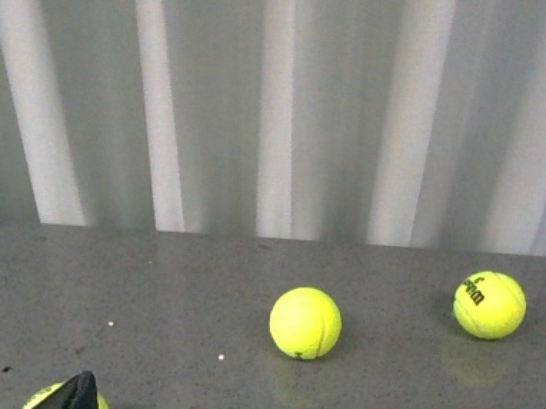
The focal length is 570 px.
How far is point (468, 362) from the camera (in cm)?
55.5
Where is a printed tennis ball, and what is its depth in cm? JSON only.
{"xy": [489, 305], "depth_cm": 55.7}
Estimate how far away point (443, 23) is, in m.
0.601
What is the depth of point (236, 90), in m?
0.677
